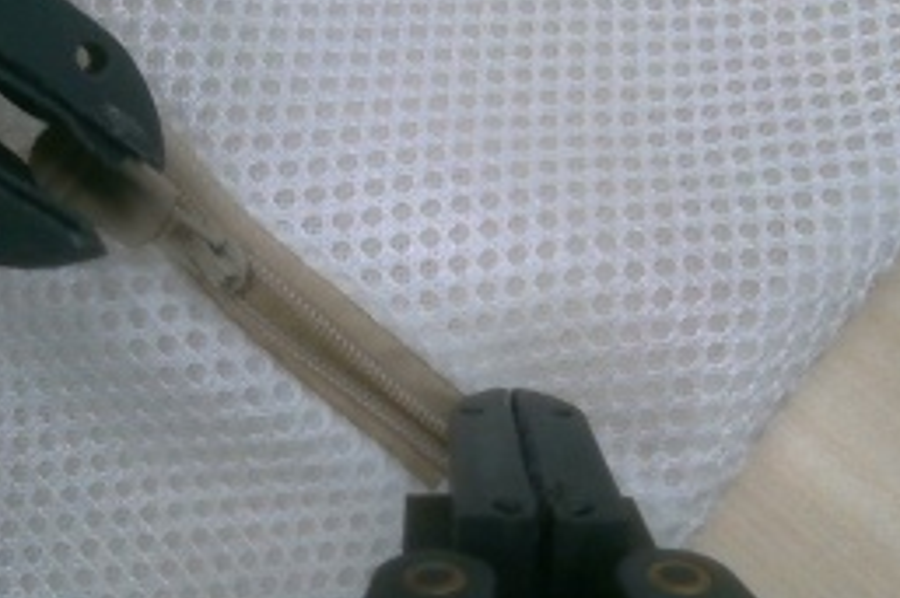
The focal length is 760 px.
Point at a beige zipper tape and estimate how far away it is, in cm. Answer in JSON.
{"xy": [400, 396], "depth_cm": 9.6}
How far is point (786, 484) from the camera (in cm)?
11.2
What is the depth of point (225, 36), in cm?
11.8
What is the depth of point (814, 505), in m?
0.111
